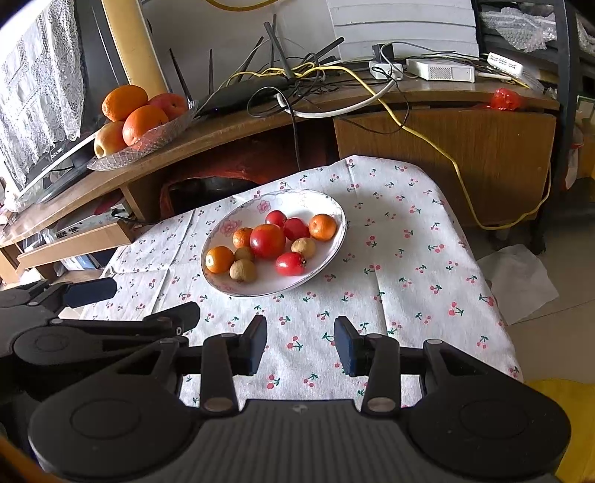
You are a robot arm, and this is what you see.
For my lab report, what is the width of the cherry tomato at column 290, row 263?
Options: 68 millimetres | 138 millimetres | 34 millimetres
34 millimetres
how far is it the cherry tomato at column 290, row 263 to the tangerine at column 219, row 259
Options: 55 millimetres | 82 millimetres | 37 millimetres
82 millimetres
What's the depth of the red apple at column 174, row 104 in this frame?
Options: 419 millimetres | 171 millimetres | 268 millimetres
419 millimetres
